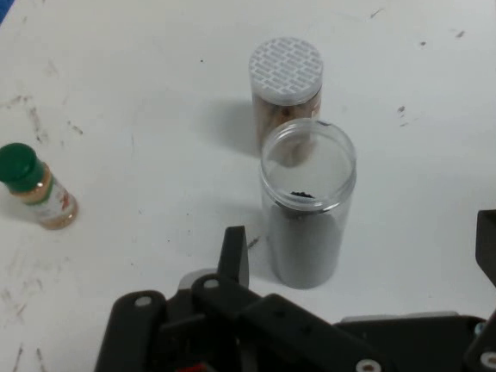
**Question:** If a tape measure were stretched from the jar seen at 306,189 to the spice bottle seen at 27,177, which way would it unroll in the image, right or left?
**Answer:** Left.

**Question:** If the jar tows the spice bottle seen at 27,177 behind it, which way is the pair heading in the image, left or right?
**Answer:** Right.

